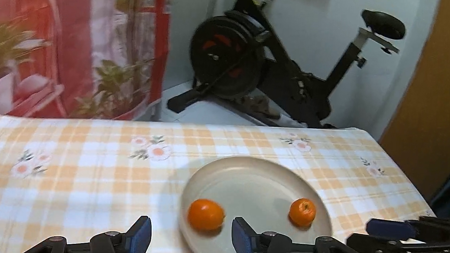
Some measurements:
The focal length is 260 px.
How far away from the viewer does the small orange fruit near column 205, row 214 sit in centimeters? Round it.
About 27 centimetres.
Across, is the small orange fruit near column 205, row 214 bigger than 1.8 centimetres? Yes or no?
yes
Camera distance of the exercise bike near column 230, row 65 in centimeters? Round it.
Close to 127 centimetres.
